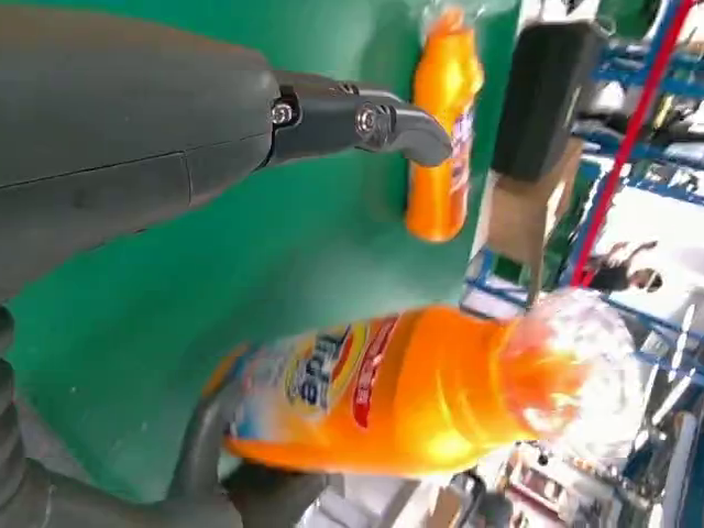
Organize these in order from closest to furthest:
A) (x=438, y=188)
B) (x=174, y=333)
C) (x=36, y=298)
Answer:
(x=36, y=298)
(x=174, y=333)
(x=438, y=188)

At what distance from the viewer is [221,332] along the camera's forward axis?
43.6cm

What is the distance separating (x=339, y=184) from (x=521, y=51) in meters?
0.42

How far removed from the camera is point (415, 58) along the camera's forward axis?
1.652ft

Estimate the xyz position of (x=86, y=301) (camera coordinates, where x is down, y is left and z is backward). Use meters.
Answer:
(0.025, 0.178, -0.308)

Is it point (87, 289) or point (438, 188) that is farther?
point (438, 188)

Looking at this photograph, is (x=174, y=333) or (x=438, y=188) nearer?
(x=174, y=333)

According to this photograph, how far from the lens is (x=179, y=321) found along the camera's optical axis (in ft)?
1.26

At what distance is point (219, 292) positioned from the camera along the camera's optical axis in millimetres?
411

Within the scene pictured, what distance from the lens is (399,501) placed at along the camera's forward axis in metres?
1.28

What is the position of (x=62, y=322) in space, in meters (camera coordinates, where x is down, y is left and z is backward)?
(0.039, 0.190, -0.300)

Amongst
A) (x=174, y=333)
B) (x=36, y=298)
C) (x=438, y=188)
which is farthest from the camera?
(x=438, y=188)

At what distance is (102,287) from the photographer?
12.35 inches

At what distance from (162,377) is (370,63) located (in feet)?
1.13

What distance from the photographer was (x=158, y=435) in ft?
1.38

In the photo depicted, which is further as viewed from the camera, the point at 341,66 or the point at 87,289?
the point at 341,66

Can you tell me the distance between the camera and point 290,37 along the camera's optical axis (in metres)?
0.36

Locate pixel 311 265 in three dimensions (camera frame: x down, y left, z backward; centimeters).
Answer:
(0.2, 4.4, -51.3)

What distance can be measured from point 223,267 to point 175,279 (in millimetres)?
48

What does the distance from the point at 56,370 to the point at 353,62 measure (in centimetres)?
34.6

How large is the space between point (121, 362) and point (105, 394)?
2.8cm

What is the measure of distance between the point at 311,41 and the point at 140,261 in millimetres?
219

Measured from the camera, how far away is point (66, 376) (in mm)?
318
